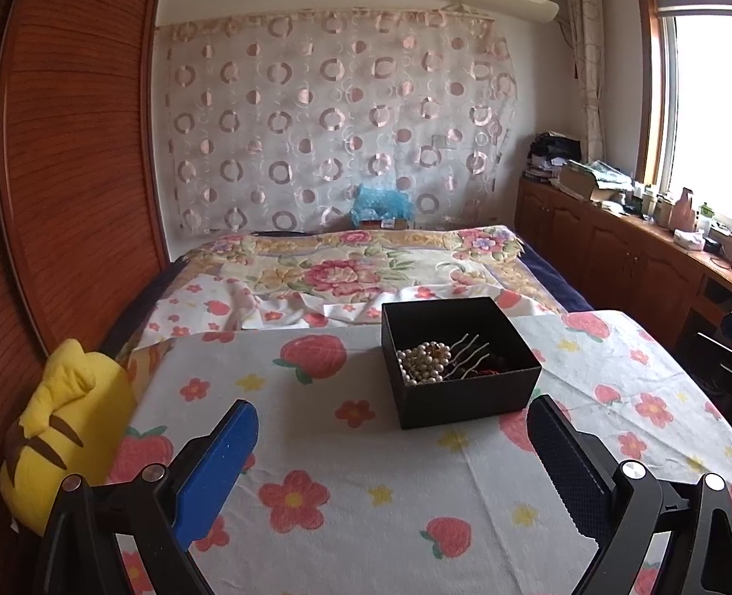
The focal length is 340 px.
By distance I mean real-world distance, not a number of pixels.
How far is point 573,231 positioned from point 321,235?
4.533ft

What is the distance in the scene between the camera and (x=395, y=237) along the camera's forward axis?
1466mm

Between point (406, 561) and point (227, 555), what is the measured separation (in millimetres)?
128

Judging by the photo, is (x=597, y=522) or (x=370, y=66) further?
(x=370, y=66)

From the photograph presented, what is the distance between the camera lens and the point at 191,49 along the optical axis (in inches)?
58.21

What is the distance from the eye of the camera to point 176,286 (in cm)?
99.6

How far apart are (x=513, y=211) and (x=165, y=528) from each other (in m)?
2.535

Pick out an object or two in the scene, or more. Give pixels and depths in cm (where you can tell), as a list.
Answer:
- yellow plush toy (61,421)
- black open box (460,367): 31.7 cm
- floral bedspread (350,268): 124.7 cm
- flowered cloth (340,481): 23.8 cm
- pearl string (424,364)

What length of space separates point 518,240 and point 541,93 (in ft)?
4.476

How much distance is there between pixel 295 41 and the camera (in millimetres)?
1574

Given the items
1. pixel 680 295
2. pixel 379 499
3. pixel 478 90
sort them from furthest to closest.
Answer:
pixel 478 90, pixel 680 295, pixel 379 499

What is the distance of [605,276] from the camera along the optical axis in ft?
4.568

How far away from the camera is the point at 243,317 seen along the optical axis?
0.870 meters

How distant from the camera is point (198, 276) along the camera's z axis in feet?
3.530

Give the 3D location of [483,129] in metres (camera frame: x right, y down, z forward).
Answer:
(0.749, -1.107, 1.910)

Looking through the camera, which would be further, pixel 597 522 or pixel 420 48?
pixel 420 48

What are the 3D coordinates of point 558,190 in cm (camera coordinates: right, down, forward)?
(116.0, -66.3, 173.7)

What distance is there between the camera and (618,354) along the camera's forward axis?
13.85 inches
